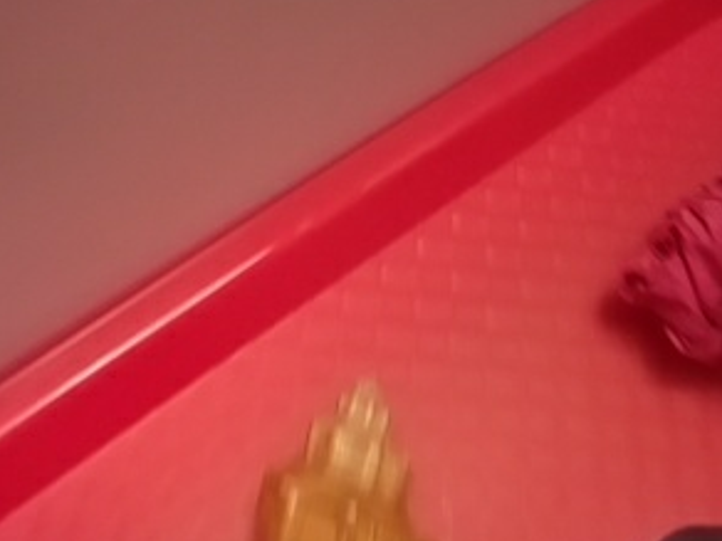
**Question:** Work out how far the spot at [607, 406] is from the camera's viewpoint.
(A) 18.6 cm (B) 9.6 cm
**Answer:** (A)

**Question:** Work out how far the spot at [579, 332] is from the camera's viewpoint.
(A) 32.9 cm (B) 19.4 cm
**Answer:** (B)

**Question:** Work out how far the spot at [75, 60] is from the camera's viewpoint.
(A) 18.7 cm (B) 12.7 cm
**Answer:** (B)

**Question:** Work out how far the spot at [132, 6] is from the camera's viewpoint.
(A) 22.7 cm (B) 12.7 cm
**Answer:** (B)

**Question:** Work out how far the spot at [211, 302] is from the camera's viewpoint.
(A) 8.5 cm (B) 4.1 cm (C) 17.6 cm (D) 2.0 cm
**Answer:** (C)

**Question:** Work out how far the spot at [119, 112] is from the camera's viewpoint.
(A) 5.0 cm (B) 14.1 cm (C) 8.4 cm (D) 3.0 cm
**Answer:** (B)

